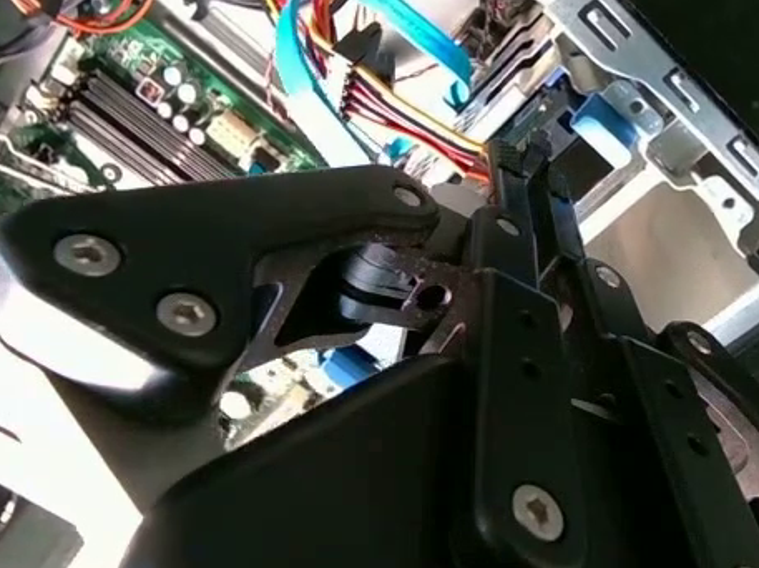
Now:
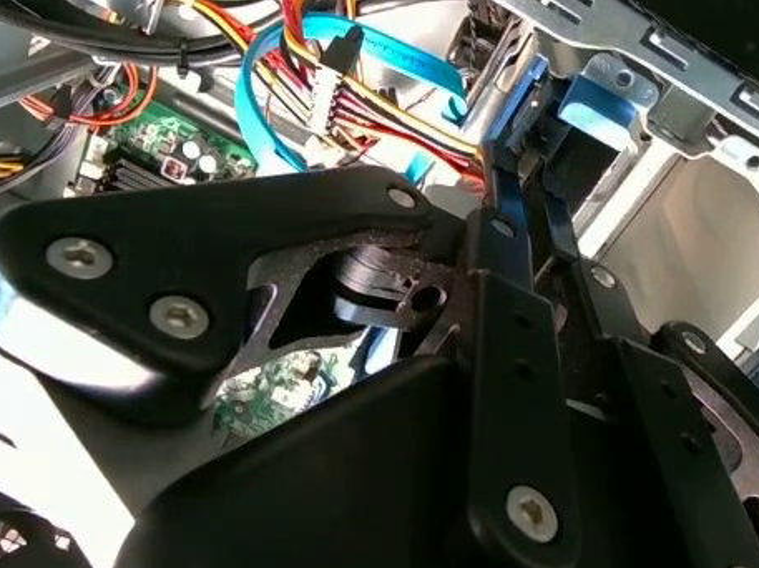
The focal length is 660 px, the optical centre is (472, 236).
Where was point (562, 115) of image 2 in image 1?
[574, 126]
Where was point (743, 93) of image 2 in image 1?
[737, 143]
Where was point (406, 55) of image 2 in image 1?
[429, 35]
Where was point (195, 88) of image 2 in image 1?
[189, 15]
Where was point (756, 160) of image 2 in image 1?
[731, 202]
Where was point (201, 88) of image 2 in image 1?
[195, 17]
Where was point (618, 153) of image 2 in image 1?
[613, 170]
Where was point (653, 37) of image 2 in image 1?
[674, 77]
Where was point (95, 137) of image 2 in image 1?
[72, 40]
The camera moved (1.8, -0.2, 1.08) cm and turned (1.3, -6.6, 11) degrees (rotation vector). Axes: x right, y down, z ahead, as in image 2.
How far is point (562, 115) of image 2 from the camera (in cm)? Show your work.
In image 1: (574, 126)
Lens distortion: small
Without the rotation = (574, 126) rotated by (-1.3, 6.6, -11) degrees = (630, 114)
Disparity in x = 630 - 562 = 68 px
Pixels from centre = 630 - 472 = 158 px
Depth = (focal length · move right - pixels from centre · move ahead) / disparity = (660 · 1.8 - 158 · 1.08) / 68 = (1188 - 170.64) / 68 = 1017.36 / 68 = 15.0 cm
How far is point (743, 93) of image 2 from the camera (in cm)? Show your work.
In image 1: (737, 143)
Lens distortion: small
Without the rotation = (737, 143) rotated by (-1.3, 6.6, -11) degrees = (805, 95)
Disparity in x = 805 - 743 = 62 px
Pixels from centre = 805 - 472 = 333 px
Depth = (focal length · move right - pixels from centre · move ahead) / disparity = (660 · 1.8 - 333 · 1.08) / 62 = (1188 - 359.64) / 62 = 828.36 / 62 = 13.4 cm
